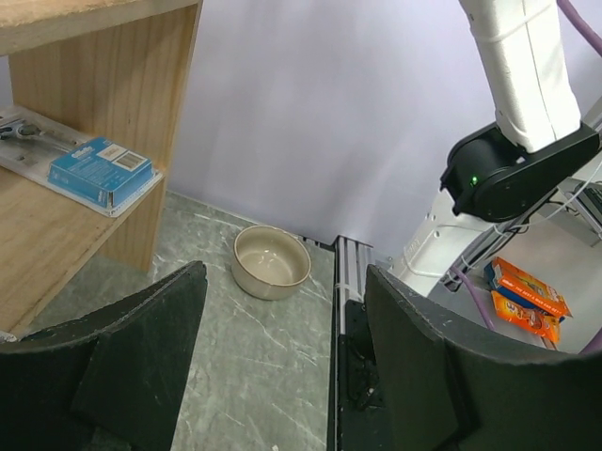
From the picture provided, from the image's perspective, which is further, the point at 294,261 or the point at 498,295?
the point at 498,295

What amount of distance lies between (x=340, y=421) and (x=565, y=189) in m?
0.539

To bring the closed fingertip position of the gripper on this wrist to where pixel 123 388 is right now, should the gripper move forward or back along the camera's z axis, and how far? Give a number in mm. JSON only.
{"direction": "back", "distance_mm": 68}

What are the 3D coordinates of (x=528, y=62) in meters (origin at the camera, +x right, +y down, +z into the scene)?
(0.193, -0.140, 0.308)

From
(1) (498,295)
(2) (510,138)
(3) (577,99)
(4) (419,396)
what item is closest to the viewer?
(4) (419,396)

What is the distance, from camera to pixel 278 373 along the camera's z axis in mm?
561

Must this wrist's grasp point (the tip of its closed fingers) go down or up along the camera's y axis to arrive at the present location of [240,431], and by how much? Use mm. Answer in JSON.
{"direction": "down", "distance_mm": 250}

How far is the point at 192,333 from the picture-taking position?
132 mm

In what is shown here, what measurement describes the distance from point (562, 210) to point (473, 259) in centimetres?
20.1

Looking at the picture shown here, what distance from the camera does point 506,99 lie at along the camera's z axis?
0.333 metres

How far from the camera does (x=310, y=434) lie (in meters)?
0.511

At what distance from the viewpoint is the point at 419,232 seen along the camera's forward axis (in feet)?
1.574

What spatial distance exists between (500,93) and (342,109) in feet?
1.256

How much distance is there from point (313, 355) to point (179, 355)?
52.3 cm

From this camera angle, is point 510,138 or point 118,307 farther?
point 510,138

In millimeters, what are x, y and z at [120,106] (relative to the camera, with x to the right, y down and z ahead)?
(-211, -143, 431)

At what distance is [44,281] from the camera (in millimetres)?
304

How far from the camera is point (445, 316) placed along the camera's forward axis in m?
0.091

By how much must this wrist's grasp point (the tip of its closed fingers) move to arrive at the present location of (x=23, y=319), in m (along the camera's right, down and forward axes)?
(-0.205, 0.053, 0.130)

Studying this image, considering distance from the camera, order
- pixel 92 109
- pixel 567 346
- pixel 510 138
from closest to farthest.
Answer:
pixel 510 138, pixel 92 109, pixel 567 346

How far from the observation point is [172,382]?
0.366ft

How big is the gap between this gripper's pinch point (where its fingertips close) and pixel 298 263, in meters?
0.555

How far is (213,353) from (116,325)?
49.9 centimetres

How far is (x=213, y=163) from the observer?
77.1 cm

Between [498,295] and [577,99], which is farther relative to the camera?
[498,295]

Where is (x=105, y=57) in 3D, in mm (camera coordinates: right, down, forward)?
(-213, -187, 399)

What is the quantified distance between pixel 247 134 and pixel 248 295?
0.314 meters
